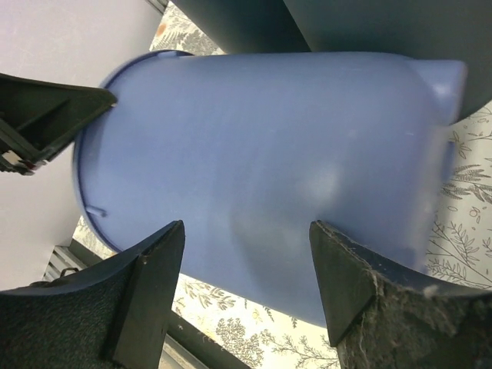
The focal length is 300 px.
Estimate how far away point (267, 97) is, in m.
0.182
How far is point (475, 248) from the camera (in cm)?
26.5
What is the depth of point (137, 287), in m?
0.088
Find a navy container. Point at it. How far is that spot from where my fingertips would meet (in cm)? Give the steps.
Where the fingertips would meet: pixel (247, 225), depth ≈ 14.9 cm
Navy container: pixel (248, 147), depth ≈ 17.6 cm
Forward = object depth - fingertip depth = 17.6 - 14.9 = 2.7 cm
Right of the fingertips ≈ 0.1 cm
Down from the fingertips ≈ -4.2 cm
Total distance = sqrt(forward^2 + right^2 + down^2) = sqrt(2.7^2 + 0.1^2 + (-4.2)^2) = 5.0 cm
